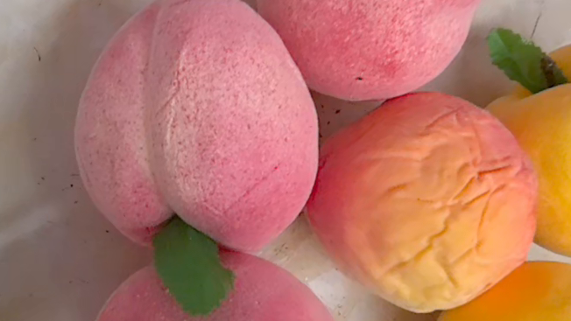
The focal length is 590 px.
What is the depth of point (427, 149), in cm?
18.5
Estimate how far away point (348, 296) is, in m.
0.237
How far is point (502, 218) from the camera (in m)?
0.179
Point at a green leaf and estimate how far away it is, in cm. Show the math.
Pixel: (195, 275)
Edges: (164, 285), (217, 246)
Size in pixels = sqrt((217 - 164)^2 + (285 - 246)^2) = 66 px
Real size ≈ 1.7 cm
Distance = focal length * real size / size in pixels = 590 * 1.7 / 66 = 15.2 cm
